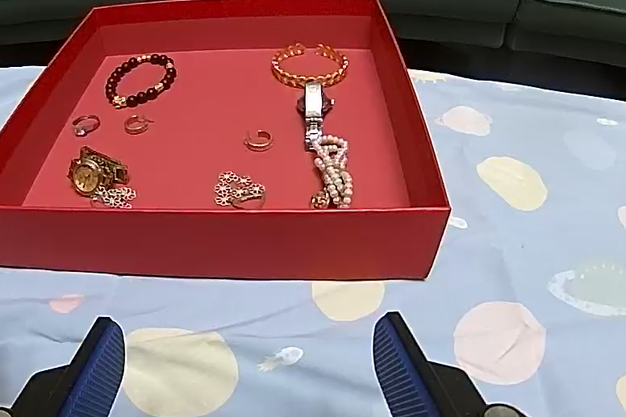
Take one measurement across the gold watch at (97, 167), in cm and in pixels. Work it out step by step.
Real size: about 3.2 cm
Endpoints: (69, 179), (117, 160)
Size in the image = sqrt((117 - 69)^2 + (179 - 160)^2) = 52 px
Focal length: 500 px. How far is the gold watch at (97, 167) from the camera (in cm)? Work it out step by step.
Depth = focal length * real size / size in the image = 500 * 3.2 / 52 = 30.8 cm
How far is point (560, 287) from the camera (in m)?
0.216
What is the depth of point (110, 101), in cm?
36.3
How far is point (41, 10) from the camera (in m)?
0.908
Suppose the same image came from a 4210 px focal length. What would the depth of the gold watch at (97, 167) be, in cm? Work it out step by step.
Depth = focal length * real size / size in the image = 4210 * 3.2 / 52 = 259.1 cm
